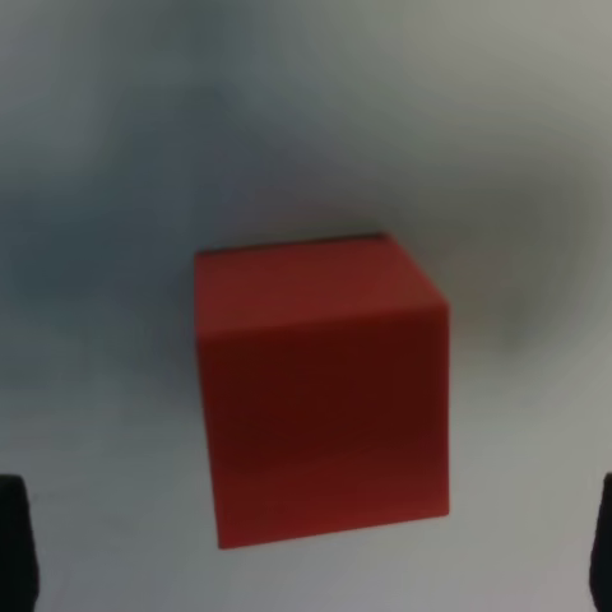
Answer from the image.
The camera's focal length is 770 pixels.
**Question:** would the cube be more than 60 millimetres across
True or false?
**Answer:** false

